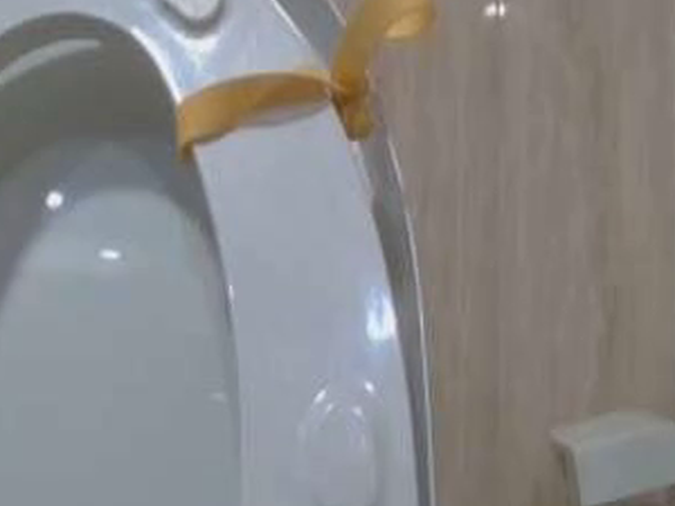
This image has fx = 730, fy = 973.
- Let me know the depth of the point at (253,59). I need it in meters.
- 0.394 meters
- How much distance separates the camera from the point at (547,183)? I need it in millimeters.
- 712 millimeters
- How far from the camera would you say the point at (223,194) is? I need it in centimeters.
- 37.2 centimeters
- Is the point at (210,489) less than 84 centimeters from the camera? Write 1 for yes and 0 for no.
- 1
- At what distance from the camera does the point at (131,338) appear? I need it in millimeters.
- 421 millimeters
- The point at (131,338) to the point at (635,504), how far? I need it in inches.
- 16.5 inches
